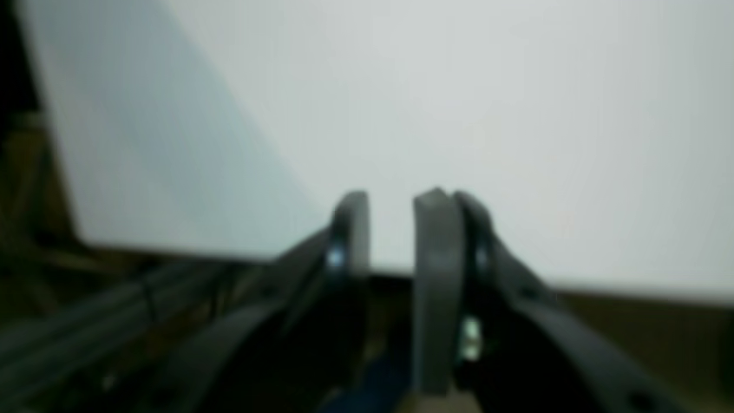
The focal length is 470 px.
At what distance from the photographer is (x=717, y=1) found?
0.426 feet

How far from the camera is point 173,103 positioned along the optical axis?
228 millimetres

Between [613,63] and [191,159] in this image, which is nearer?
[613,63]

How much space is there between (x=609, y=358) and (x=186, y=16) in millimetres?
212

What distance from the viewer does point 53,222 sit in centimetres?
146.3

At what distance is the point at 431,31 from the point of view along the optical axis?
0.169 metres

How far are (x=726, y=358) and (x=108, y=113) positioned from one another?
0.972m

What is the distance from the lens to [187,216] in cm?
24.0

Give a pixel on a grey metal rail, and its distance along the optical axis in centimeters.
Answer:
(8,366), 45.9 centimeters

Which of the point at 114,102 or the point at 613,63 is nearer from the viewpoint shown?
the point at 613,63

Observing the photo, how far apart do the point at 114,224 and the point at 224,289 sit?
1.607ft

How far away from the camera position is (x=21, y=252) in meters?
1.466

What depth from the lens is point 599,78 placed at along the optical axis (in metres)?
0.147

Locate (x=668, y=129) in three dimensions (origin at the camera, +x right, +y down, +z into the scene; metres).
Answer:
(0.093, -0.024, 0.141)

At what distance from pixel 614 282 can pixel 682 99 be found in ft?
0.204

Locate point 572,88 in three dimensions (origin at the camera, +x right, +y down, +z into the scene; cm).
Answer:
(6.6, -3.8, 15.2)

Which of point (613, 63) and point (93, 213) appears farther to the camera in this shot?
point (93, 213)

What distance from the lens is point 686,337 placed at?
78.8 centimetres
